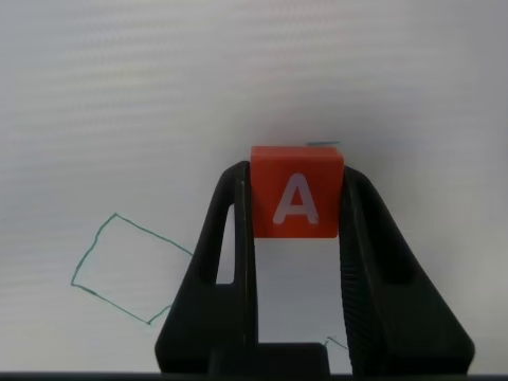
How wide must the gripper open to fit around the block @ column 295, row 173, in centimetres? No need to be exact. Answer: 3 cm.
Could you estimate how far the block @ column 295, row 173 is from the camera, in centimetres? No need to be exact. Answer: 11 cm.
